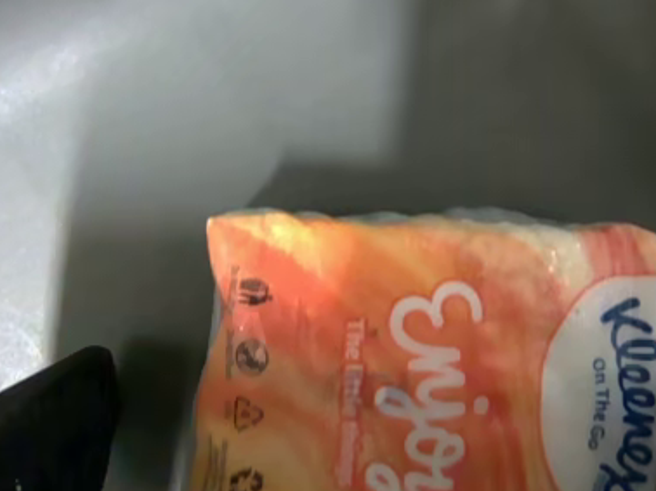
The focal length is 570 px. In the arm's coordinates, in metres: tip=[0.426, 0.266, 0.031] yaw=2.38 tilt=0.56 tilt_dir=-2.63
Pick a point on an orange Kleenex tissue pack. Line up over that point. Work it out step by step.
Orange Kleenex tissue pack: at (429, 354)
Spot straight below the gripper: (375, 380)
Gap right in the picture ≈ 0.004 m
Gap up in the picture ≈ 0.008 m
Picture right, in the arm's axes = (cos(yaw), sin(yaw)) = (cos(2.38), sin(2.38)) = (-0.724, 0.690)
Picture up, in the arm's axes = (-sin(yaw), cos(yaw)) = (-0.690, -0.724)
Move = gap right * picture right + gap up * picture up = 0.004 * (-0.724, 0.690) + 0.008 * (-0.690, -0.724) = (-0.008, -0.003) m
New position = tip + move = (0.426, 0.266) + (-0.008, -0.003) = (0.418, 0.263) m
Length of the move = sqrt((-0.008)^2 + (-0.003)^2) = 0.009 m
Lined up before the move (within 0.02 m)? 0.009 < 0.02, so yes
